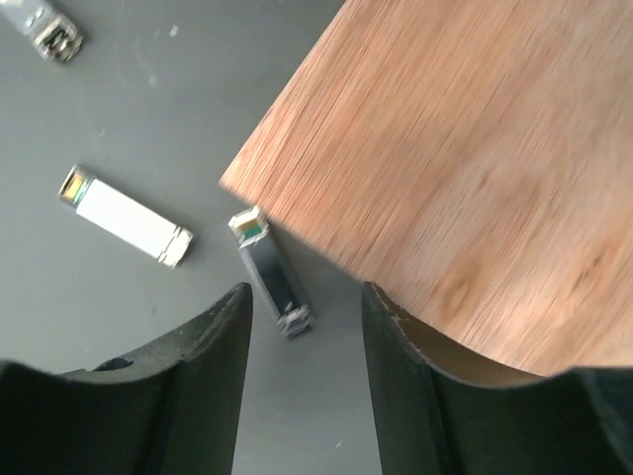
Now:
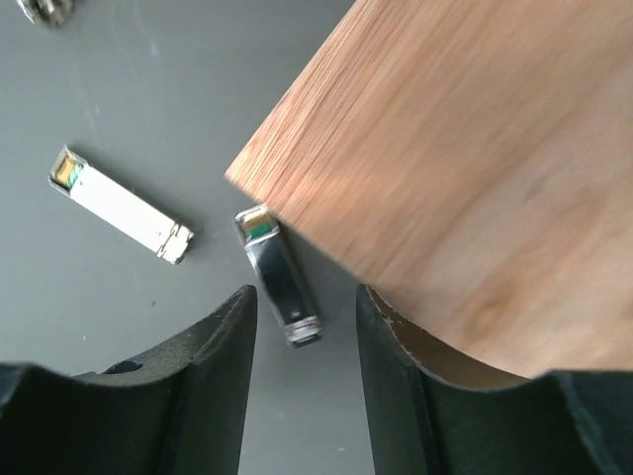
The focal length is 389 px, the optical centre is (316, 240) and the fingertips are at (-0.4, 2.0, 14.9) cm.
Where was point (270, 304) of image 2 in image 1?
[264, 301]
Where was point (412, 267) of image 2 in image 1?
[389, 254]
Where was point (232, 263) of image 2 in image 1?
[227, 265]
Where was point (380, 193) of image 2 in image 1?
[355, 190]
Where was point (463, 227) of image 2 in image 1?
[428, 215]
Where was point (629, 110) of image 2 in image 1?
[549, 112]
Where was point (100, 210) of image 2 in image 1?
[104, 222]
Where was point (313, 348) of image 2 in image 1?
[306, 340]
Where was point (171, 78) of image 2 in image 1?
[168, 104]
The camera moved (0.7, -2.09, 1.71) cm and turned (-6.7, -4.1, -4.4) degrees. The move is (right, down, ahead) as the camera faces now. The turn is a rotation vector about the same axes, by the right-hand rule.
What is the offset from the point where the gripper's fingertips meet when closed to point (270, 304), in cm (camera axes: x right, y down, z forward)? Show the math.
Match in image 1: (264, 301)
Lens distortion: small
Without the rotation = (264, 301) rotated by (6.7, 4.1, 4.4) degrees = (290, 252)
Parallax in y = 252 - 304 = -52 px
Pixels from centre = 252 - 240 = 12 px
Depth = (focal length * move down - pixels from centre * move ahead) / parallax = (389 * (-2.09) - 12 * 1.71) / (-52) = (-813.01 - 20.52) / (-52) = -833.53 / (-52) = 16.0 cm
Right of the camera = (x - centre x) * depth / focal length = (270 - 316) * 16.0 / 389 = -1.9 cm
Down from the camera = (y - centre y) * depth / focal length = (304 - 240) * 16.0 / 389 = 2.6 cm
Offset = (right, down, depth) - fingertips = (-1.9, 2.6, 16.0) - (-0.4, 2.0, 14.9) = (-1.5, 0.6, 1.1) cm
If I closed now, would that point be between the fingertips? maybe
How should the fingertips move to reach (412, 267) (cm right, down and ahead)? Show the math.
Match in image 1: (389, 254)
Lens distortion: small
Without the rotation = (389, 254) rotated by (6.7, 4.1, 4.4) degrees = (419, 215)
Parallax in y = 215 - 267 = -52 px
Pixels from centre = 215 - 240 = -25 px
Depth = (focal length * move down - pixels from centre * move ahead) / parallax = (389 * (-2.09) - (-25) * 1.71) / (-52) = (-813.01 - (-42.75)) / (-52) = -770.26 / (-52) = 14.8 cm
Right of the camera = (x - centre x) * depth / focal length = (412 - 316) * 14.8 / 389 = 3.7 cm
Down from the camera = (y - centre y) * depth / focal length = (267 - 240) * 14.8 / 389 = 1.0 cm
Offset = (right, down, depth) - fingertips = (3.7, 1.0, 14.8) - (-0.4, 2.0, 14.9) = (4.1, -1.0, -0.1) cm
If I closed now, would that point be between the fingertips? maybe
